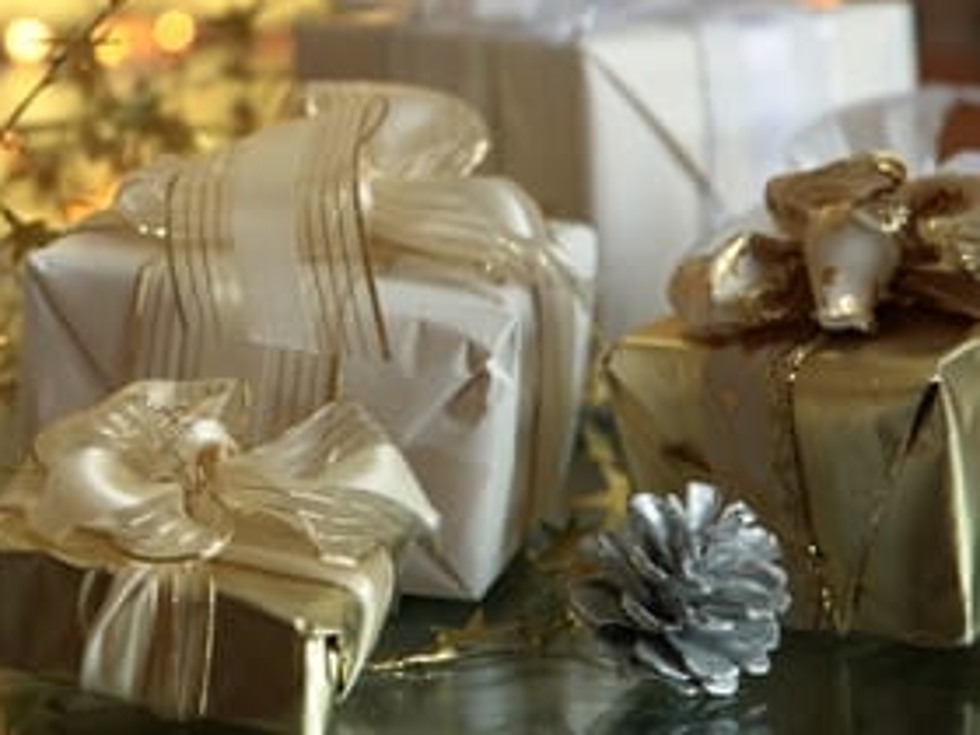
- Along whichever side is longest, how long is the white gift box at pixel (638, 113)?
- I make the white gift box at pixel (638, 113) about 12.7 centimeters.
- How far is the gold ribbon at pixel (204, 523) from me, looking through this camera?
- I'd say 64.9 centimeters.
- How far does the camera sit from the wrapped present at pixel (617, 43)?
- Depth: 79.6 centimeters.
